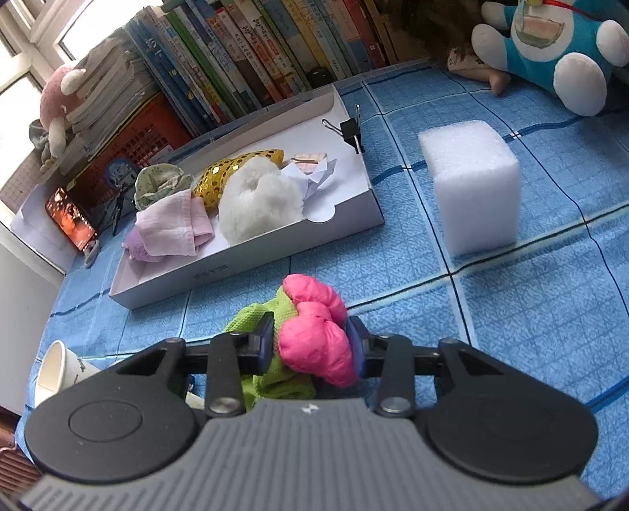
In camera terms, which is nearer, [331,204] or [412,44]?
[331,204]

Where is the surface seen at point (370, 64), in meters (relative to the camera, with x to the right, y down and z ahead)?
(0.100, -0.317, 0.418)

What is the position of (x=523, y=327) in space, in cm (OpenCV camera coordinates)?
(11.6, 4.2, 12.6)

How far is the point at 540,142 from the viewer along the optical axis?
0.182 metres

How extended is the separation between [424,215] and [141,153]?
20.69 inches

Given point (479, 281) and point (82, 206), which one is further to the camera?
point (82, 206)

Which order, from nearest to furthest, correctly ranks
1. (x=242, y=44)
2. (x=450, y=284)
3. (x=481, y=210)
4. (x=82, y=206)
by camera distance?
(x=481, y=210), (x=450, y=284), (x=242, y=44), (x=82, y=206)

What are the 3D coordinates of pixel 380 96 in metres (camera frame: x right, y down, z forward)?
(0.088, -0.197, 0.329)

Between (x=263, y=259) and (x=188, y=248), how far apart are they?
0.341 feet

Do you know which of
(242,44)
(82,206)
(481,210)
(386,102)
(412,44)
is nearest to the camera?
(481,210)

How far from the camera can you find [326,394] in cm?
14.0

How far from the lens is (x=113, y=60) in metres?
0.345

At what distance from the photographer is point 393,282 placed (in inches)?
7.12

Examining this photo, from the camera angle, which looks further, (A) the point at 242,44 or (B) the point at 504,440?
(A) the point at 242,44

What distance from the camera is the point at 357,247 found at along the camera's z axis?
0.686 feet

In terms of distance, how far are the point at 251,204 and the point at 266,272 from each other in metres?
0.055

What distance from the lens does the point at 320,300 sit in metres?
0.136

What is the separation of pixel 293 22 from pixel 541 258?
18.89 inches

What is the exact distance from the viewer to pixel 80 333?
1.103ft

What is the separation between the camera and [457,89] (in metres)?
0.278

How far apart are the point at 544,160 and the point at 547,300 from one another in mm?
123

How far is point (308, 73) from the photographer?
1.473 ft

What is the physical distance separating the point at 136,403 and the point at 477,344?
15.5 centimetres
